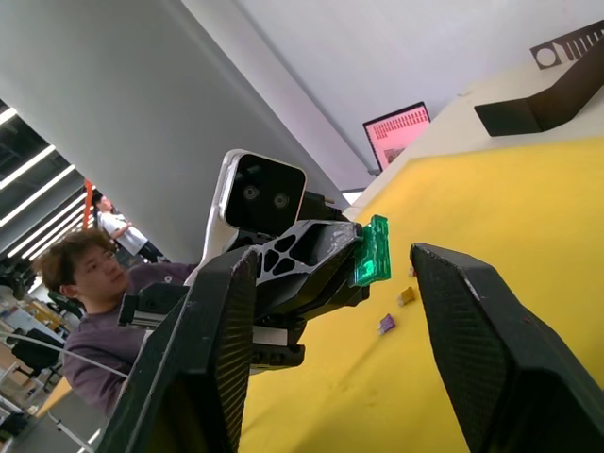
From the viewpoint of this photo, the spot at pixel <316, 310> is 13.8 cm away.
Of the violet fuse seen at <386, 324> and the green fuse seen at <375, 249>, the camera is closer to the green fuse.
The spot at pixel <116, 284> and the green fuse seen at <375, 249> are 103.7 cm apart.
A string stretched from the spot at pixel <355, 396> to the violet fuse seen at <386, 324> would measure 7.3 cm.
